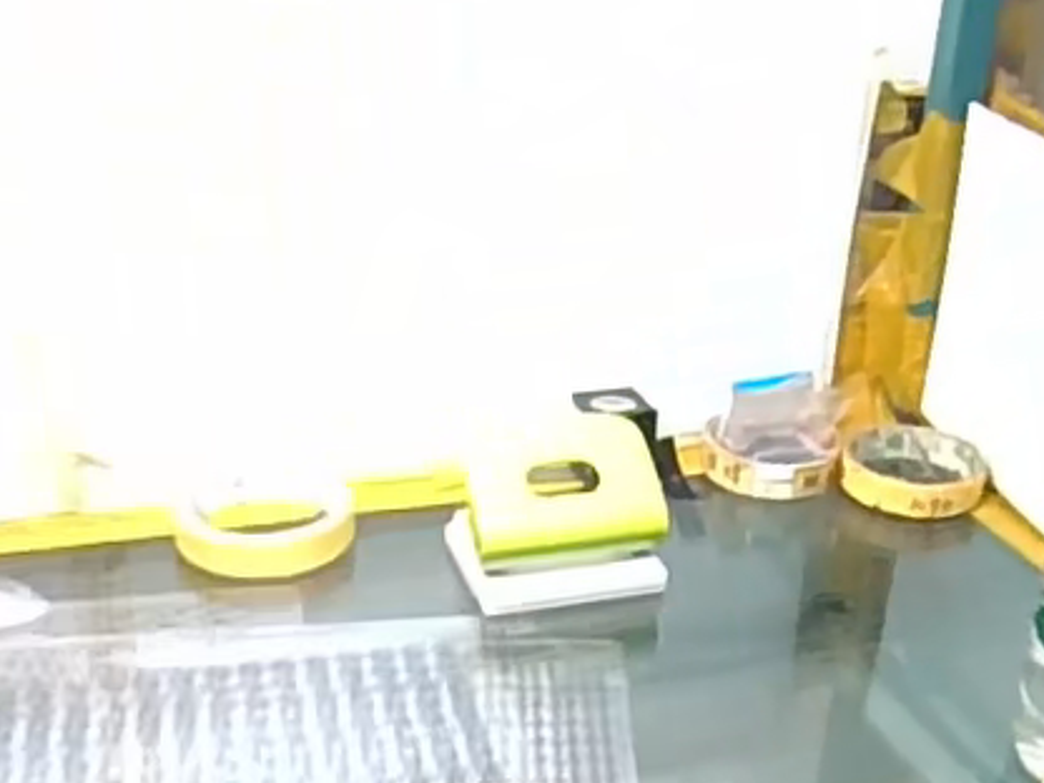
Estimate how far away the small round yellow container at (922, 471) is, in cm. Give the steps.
Edge pixels: (839, 460), (988, 483)
Actual size ≈ 9.0 cm
Size in pixels = √((988 − 839)² + (483 − 460)²) = 151 px
Focal length ≈ 1420 px
Distance from the camera = focal length × actual size / size in pixels = 1420 × 9.0 / 151 = 84.6 cm
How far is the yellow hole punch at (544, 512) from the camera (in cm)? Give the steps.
Edge pixels: (444, 529), (669, 529)
Actual size ≈ 11.5 cm
Size in pixels = 669 − 444 = 225 px
Distance from the camera = focal length × actual size / size in pixels = 1420 × 11.5 / 225 = 72.6 cm
